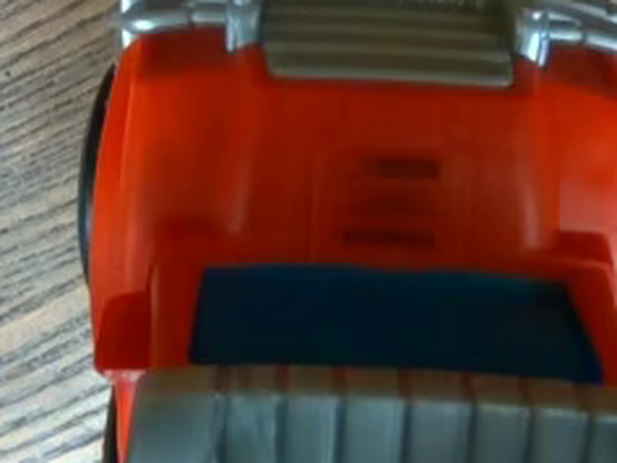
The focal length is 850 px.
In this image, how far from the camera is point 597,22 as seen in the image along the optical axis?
0.084 m

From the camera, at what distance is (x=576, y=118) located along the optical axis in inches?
3.04

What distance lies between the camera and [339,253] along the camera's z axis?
0.072 m

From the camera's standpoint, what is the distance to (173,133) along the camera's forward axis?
7.5 centimetres

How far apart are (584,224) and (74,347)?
90mm

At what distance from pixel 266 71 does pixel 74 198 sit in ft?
0.193

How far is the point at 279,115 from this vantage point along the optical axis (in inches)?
2.89

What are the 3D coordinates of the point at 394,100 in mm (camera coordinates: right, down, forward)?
(8, -12, 74)

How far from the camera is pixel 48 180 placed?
123 millimetres

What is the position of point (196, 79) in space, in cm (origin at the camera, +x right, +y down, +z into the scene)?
(-1.0, -1.4, 7.6)

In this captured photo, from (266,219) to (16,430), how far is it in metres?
0.093

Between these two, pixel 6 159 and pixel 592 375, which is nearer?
pixel 592 375

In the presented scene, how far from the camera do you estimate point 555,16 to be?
3.22 inches

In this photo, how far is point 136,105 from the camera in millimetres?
78

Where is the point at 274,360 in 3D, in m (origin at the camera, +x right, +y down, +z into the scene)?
(-0.003, 0.009, 0.063)

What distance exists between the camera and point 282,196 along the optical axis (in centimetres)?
7.2

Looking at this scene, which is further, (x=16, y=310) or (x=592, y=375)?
(x=16, y=310)

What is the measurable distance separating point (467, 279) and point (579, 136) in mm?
18

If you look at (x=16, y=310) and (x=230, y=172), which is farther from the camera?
(x=16, y=310)
